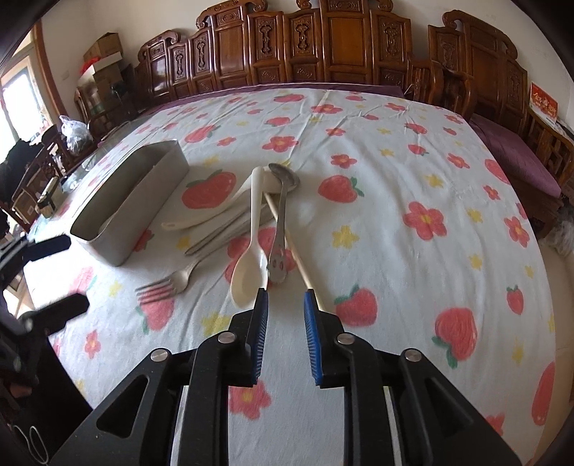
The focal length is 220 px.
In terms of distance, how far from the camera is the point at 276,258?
19.1cm

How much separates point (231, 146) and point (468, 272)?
38.7 centimetres

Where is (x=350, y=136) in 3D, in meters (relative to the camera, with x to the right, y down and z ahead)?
(0.108, -0.175, 0.327)

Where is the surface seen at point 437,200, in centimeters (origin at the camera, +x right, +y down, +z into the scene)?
(18.6, -5.0, 22.2)

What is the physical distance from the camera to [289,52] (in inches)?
35.45

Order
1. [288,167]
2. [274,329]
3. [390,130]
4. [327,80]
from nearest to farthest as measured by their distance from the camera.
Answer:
[274,329] < [288,167] < [390,130] < [327,80]

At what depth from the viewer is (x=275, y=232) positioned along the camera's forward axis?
0.214m

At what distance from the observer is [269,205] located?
9.40 inches

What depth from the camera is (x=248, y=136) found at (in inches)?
14.34

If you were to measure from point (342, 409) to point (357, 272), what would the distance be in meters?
0.115

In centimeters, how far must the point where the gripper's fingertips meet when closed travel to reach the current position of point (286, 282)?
5.9

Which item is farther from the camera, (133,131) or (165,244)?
(133,131)

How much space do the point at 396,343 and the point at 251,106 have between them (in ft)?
1.869

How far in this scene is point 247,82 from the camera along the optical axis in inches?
43.17

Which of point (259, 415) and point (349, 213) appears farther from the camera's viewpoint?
point (349, 213)

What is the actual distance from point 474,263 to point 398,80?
1153mm

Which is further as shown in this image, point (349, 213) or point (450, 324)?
point (349, 213)

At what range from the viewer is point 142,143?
48.0 cm

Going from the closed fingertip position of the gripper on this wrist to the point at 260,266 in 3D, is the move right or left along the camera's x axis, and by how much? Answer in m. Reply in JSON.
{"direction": "left", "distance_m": 0.023}

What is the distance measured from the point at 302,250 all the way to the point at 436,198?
18.4 centimetres

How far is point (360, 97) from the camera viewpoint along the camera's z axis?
18.16 inches

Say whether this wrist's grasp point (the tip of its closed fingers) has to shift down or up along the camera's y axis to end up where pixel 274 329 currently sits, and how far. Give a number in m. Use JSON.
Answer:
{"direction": "down", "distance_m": 0.032}

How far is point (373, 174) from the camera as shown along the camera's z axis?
0.855ft

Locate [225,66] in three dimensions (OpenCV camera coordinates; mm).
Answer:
(-383, -1119, 1046)

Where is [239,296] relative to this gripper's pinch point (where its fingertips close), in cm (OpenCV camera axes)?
(-4.0, 0.9, 4.9)

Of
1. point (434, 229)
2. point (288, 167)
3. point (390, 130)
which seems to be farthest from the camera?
point (390, 130)

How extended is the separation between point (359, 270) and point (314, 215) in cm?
7.7
